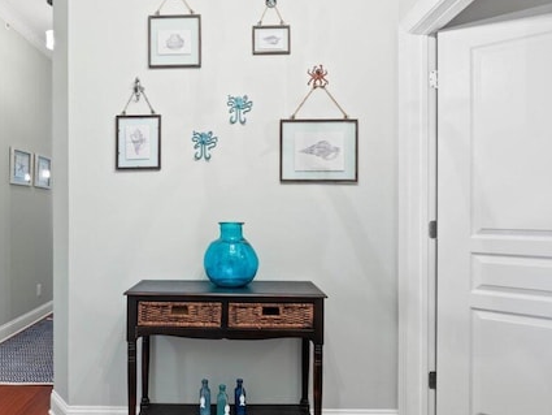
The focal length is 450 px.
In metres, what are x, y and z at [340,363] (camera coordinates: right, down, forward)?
(0.33, 0.81, 2.36)

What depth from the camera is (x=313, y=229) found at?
7.71 feet

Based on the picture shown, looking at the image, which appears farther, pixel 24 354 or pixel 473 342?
pixel 24 354

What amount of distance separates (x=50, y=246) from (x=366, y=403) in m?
3.67

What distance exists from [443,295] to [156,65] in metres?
1.82

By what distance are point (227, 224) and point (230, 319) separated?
0.44 metres

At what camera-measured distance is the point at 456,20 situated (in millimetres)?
2260

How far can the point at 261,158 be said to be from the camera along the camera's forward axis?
233 centimetres

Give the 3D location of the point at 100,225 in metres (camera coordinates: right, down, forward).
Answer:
(-0.92, 0.10, 2.23)

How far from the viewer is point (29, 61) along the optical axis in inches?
162

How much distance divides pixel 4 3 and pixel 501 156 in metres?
3.90

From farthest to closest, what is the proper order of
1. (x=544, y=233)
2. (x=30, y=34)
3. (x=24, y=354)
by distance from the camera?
1. (x=30, y=34)
2. (x=24, y=354)
3. (x=544, y=233)

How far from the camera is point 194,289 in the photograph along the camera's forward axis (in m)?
2.02

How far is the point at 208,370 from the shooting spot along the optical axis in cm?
227

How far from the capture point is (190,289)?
2017 mm

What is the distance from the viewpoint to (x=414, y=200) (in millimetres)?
2245

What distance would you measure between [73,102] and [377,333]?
1989mm

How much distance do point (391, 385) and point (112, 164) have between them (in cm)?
185

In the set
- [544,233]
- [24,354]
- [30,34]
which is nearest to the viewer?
[544,233]

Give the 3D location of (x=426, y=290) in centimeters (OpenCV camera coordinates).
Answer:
(71, 40, 223)

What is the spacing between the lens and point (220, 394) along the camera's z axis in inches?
81.0

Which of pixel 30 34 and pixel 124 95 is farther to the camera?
pixel 30 34
